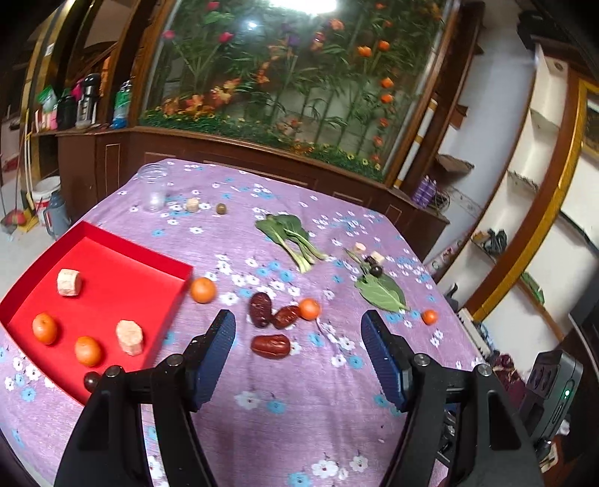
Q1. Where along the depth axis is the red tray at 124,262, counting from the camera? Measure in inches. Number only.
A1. 10.9

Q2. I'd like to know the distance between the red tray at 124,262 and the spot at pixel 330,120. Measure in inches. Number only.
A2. 55.5

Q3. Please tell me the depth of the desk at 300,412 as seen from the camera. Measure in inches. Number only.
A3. 8.4

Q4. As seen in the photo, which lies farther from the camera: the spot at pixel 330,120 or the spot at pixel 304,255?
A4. spot at pixel 330,120

